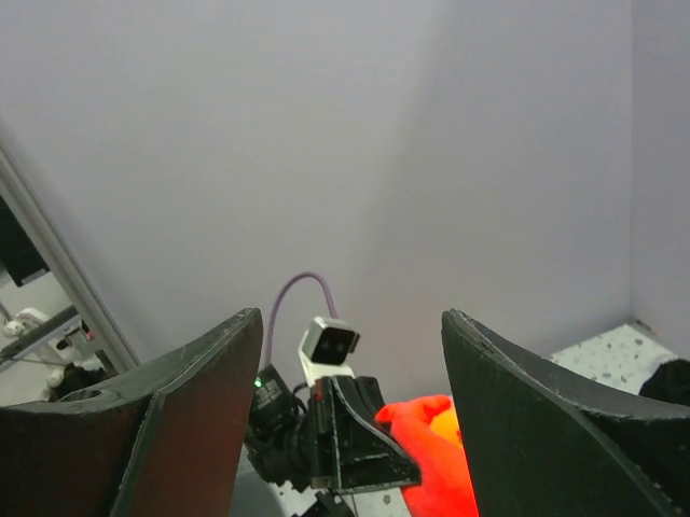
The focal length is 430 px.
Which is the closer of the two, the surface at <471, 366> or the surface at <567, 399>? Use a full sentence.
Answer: The nearer to the camera, of the surface at <471, 366> and the surface at <567, 399>, is the surface at <567, 399>.
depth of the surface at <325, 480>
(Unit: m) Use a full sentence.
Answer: The photo places the surface at <325, 480> at a depth of 0.356 meters.
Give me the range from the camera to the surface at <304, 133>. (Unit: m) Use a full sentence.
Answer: The depth of the surface at <304, 133> is 0.673 meters.
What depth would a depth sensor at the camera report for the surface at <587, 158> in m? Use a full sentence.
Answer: Measured from the camera, the surface at <587, 158> is 0.804 meters away.
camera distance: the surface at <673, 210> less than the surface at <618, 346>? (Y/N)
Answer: Y.
